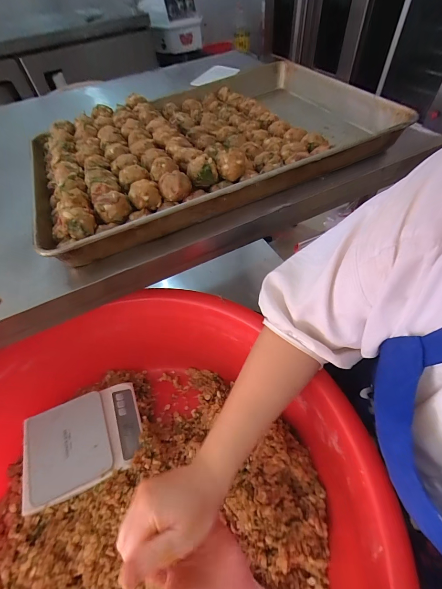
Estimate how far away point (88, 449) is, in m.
0.446
